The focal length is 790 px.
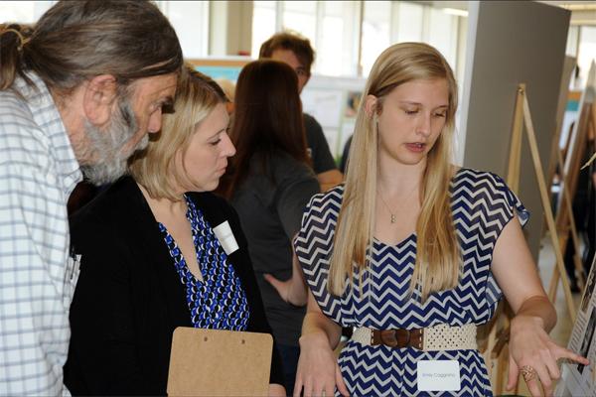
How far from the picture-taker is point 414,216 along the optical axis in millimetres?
2023

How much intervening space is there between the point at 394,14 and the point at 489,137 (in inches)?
577

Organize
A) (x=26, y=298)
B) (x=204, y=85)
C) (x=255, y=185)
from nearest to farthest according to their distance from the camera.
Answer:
(x=26, y=298) → (x=204, y=85) → (x=255, y=185)

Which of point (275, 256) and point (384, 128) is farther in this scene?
point (275, 256)

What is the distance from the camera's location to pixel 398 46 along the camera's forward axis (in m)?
2.03

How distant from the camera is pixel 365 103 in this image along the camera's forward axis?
6.86 ft

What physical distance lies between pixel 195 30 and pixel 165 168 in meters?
10.7

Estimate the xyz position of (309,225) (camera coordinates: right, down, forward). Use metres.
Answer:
(0.03, 0.07, 2.11)

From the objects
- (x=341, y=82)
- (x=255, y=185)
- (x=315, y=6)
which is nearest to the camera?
(x=255, y=185)

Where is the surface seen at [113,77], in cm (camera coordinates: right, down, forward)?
(-30, -20, 129)

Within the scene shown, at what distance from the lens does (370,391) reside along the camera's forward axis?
197cm

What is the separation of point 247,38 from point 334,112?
247 inches

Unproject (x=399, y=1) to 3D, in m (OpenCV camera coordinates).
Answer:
(2.24, -4.33, 17.34)

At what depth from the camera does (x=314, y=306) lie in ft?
6.91

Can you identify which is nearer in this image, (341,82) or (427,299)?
(427,299)

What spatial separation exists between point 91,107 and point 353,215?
0.91 meters

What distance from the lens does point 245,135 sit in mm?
2828

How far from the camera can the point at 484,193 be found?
1.96 m

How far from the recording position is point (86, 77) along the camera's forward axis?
1.27 metres

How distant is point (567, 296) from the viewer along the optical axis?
3.27 metres

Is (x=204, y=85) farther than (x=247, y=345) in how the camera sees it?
Yes

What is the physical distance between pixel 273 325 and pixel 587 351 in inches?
39.5

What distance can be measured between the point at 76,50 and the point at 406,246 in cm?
101
